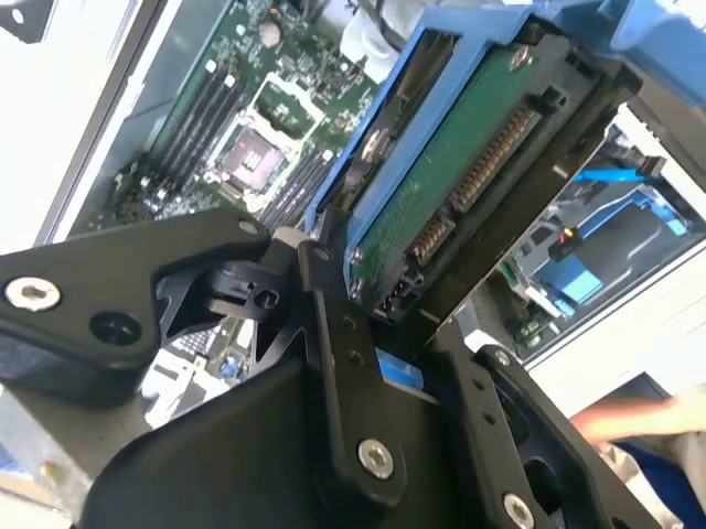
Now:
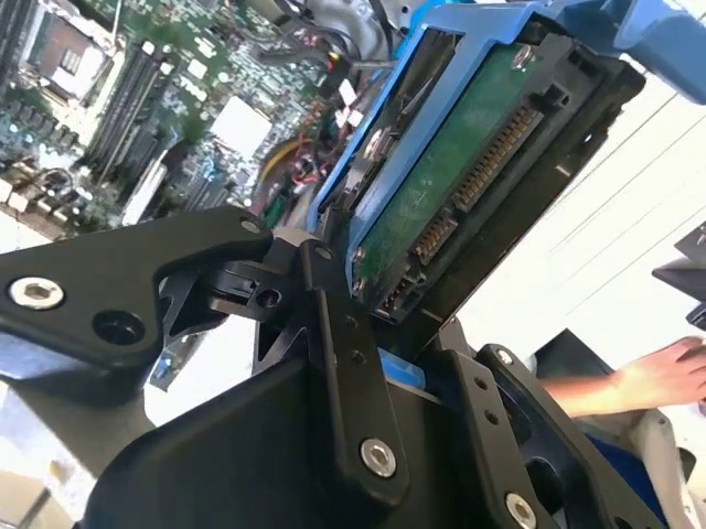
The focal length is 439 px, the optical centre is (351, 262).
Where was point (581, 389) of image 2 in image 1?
[634, 410]
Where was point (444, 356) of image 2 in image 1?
on the gripper
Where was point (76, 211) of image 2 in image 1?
hidden
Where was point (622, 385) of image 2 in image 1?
[677, 408]
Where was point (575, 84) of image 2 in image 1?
moved
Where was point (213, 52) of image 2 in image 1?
hidden
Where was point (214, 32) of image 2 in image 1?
hidden
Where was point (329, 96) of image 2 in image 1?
hidden
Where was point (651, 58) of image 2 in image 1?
on the gripper
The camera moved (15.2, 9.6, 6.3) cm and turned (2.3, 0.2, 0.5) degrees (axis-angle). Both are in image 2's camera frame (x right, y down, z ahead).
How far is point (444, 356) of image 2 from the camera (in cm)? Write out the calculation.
In image 1: it moves with the camera, so can't triangulate
Depth ~ 10.8 cm
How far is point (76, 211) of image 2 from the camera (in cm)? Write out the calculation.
In image 1: hidden, so can't triangulate
Depth ~ 47.7 cm
